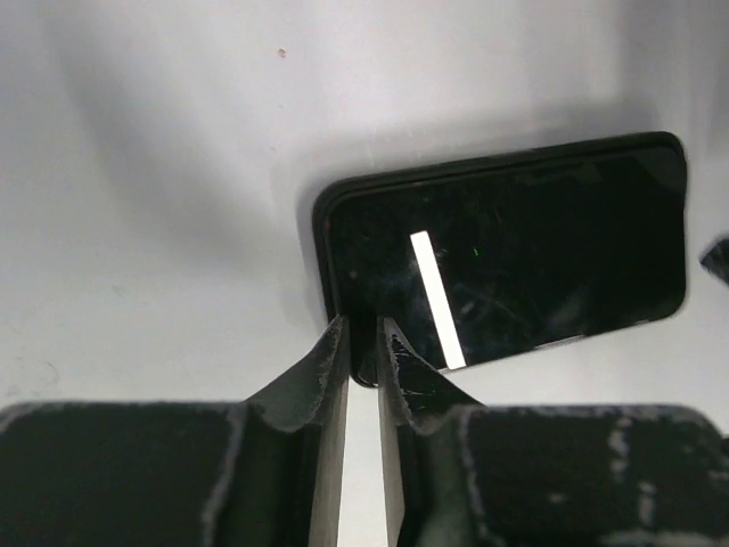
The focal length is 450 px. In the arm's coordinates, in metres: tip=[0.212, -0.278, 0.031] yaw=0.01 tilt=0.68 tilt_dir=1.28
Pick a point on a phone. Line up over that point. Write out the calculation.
Phone: at (497, 256)
Spot straight below the gripper: (353, 308)
Offset right in the image ≈ 0.055 m
Offset up in the image ≈ 0.016 m
Image right, in the arm's axes = (cos(yaw), sin(yaw)) = (cos(0.01), sin(0.01)) = (1.000, 0.010)
Image up, in the arm's axes = (-sin(yaw), cos(yaw)) = (-0.010, 1.000)
Move = offset right × image right + offset up × image up = 0.055 × (1.000, 0.010) + 0.016 × (-0.010, 1.000) = (0.055, 0.017) m
New position = tip + move = (0.212, -0.278) + (0.055, 0.017) = (0.267, -0.261) m
Distance to move = √(0.055² + 0.017²) = 0.058 m
Lined up before moving (within 0.02 m)? 0.058 ≥ 0.02, so no
